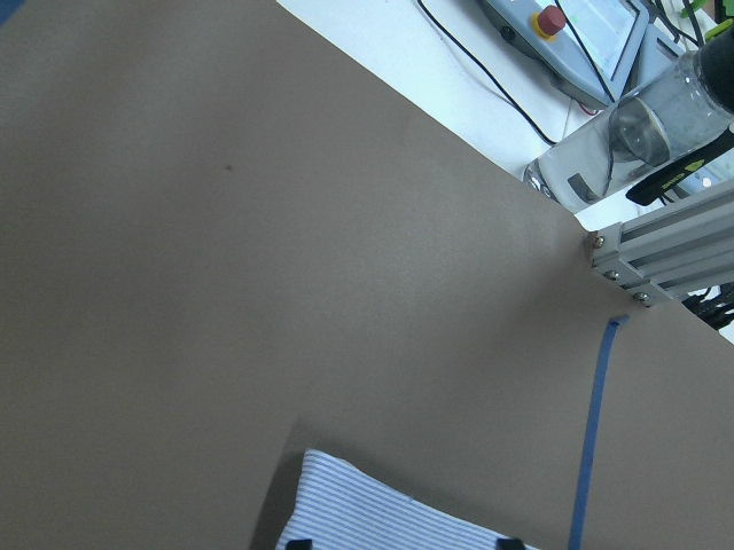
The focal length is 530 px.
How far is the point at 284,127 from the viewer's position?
0.30 metres

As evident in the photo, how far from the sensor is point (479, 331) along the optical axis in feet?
1.08

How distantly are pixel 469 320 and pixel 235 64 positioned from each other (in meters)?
0.20

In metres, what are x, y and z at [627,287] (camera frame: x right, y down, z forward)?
(0.192, 0.007, 0.394)

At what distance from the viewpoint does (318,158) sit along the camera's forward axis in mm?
305

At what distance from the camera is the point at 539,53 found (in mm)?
583

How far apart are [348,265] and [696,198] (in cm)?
22.5

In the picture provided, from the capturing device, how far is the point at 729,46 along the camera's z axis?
1.226ft

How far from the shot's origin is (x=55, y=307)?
222 millimetres

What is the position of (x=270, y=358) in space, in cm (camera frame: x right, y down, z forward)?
(-4.8, 3.9, 26.0)

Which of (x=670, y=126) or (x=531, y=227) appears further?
(x=670, y=126)

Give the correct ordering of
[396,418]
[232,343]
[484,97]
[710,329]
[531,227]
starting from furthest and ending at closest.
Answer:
[484,97], [710,329], [531,227], [396,418], [232,343]

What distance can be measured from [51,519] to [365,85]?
28.0 cm

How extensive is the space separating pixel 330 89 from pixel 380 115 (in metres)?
0.04

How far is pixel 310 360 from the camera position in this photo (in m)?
0.27

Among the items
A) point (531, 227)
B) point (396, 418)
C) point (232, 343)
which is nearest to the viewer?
point (232, 343)

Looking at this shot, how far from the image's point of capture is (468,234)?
1.133 feet

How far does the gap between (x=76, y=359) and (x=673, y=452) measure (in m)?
0.39

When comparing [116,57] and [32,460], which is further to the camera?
[116,57]

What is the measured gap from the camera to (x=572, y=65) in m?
0.59

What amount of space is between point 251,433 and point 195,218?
0.11 meters

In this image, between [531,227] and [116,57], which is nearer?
[116,57]

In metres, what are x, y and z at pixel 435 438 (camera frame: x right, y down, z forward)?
(0.037, 0.088, 0.293)
